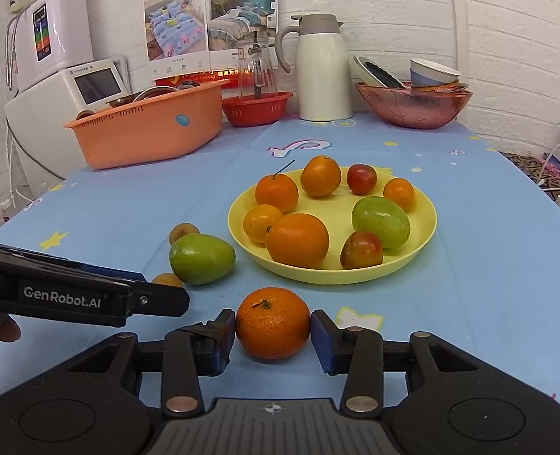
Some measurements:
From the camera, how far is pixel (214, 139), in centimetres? About 60.4 centimetres from the camera.
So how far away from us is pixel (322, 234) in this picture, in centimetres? Around 20.0 centimetres.
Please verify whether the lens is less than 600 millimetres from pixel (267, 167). yep
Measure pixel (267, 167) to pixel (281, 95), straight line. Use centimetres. That's roughly 35.8 centimetres.
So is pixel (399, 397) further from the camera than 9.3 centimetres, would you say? yep
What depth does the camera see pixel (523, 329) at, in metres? Roughly 0.144 metres.
